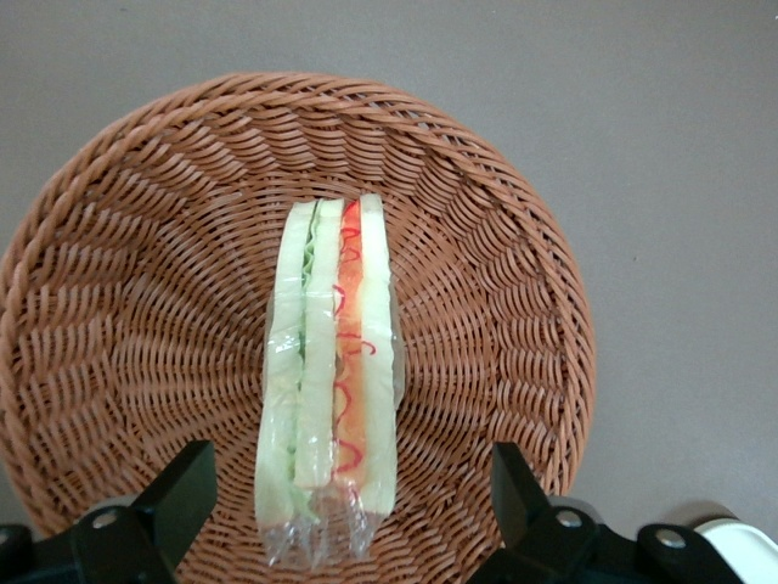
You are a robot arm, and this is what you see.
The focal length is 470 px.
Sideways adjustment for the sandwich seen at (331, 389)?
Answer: Left 1.0 cm
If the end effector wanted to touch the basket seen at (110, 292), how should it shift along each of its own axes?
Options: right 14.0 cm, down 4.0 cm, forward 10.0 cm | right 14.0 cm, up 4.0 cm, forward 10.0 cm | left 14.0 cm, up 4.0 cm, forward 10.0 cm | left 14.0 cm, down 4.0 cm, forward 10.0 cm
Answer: left 14.0 cm, up 4.0 cm, forward 10.0 cm
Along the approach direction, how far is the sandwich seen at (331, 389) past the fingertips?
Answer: 1.1 cm
